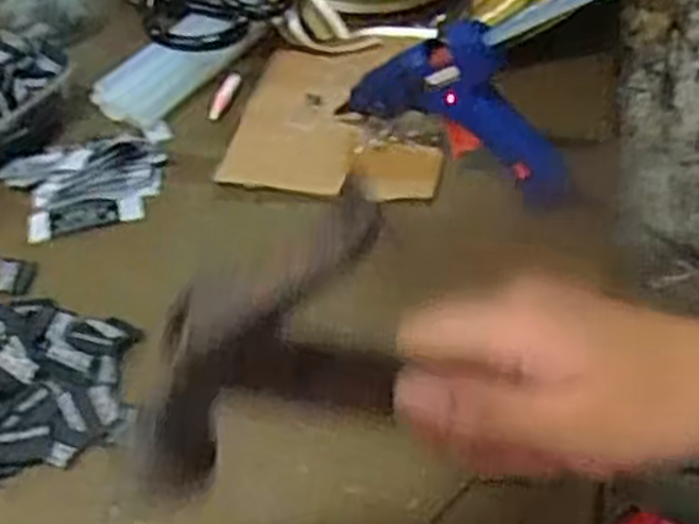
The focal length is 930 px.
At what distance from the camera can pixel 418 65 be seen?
0.495 metres

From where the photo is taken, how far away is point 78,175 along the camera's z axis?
21.23 inches

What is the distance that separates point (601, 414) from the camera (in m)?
0.282

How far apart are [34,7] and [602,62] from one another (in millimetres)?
423

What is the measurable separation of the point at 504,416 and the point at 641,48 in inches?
17.31

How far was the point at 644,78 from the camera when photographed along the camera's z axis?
656mm

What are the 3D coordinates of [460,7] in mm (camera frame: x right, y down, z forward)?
(80, -183, 667)

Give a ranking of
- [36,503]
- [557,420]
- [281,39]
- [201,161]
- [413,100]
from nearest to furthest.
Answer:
[557,420] → [36,503] → [413,100] → [201,161] → [281,39]

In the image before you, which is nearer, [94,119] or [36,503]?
[36,503]

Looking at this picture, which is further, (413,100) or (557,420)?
(413,100)

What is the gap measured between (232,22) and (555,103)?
24.6 cm

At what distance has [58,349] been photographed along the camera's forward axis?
1.451ft

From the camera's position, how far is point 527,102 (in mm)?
691

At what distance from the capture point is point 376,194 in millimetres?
528

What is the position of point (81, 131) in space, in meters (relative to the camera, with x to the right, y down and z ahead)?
(-0.174, -0.086, 0.606)

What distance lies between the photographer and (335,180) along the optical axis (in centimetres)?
53.9

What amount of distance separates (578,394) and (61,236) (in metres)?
0.337

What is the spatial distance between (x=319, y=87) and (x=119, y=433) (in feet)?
0.915

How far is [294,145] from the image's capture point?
56.3 cm

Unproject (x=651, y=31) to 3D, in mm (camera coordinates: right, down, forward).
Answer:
(205, -156, 629)

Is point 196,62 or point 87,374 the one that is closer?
point 87,374

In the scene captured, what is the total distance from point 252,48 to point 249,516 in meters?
0.345

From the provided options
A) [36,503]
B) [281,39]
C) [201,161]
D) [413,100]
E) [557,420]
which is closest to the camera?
[557,420]
